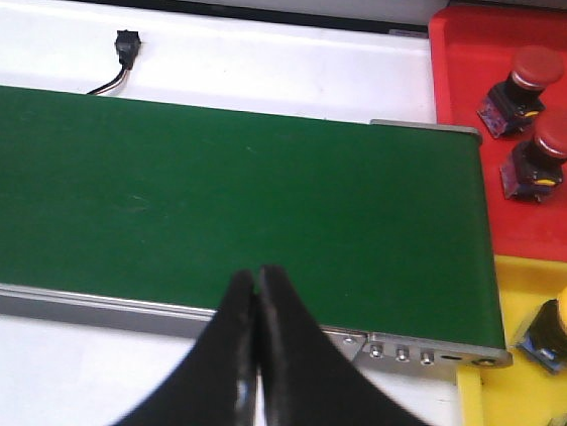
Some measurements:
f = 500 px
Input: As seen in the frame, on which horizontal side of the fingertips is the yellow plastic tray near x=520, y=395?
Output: right
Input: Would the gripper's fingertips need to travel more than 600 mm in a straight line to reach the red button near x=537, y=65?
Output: no
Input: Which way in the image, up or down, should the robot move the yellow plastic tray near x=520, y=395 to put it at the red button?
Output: up
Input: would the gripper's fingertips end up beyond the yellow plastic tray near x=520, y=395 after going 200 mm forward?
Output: yes
